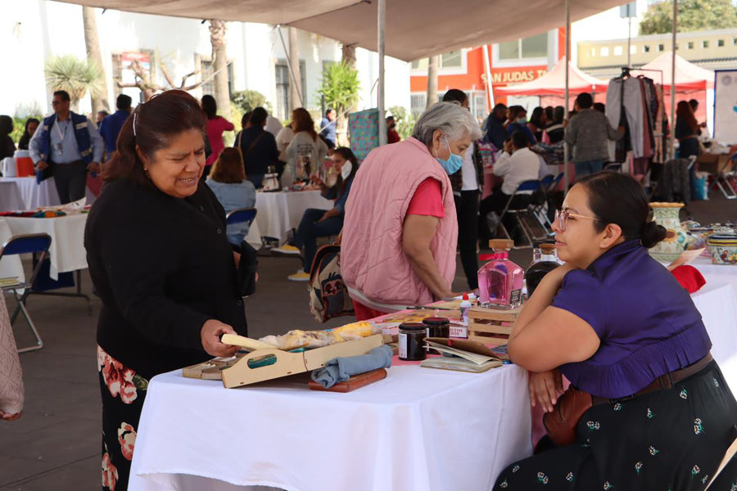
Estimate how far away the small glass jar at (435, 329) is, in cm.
243.0
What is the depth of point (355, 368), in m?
1.987
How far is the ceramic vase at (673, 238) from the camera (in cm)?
357.6
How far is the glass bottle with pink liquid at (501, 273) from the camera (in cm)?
257.8
